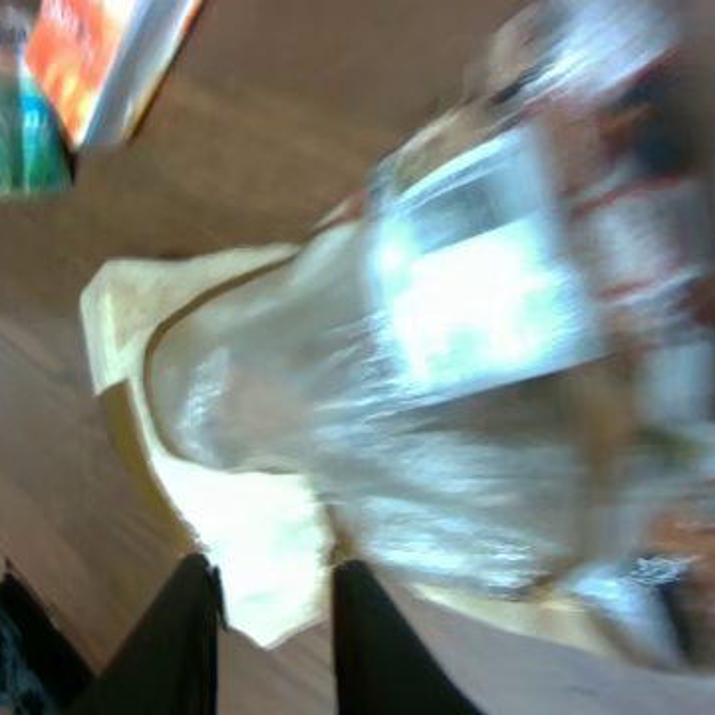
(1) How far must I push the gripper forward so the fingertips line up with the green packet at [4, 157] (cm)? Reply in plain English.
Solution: The fingertips would draw level with the green packet at [4, 157] after a forward move of 20.2 centimetres.
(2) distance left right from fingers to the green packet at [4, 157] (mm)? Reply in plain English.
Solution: I need to move sideways to line up with the green packet at [4, 157], and the move is 120 millimetres left.
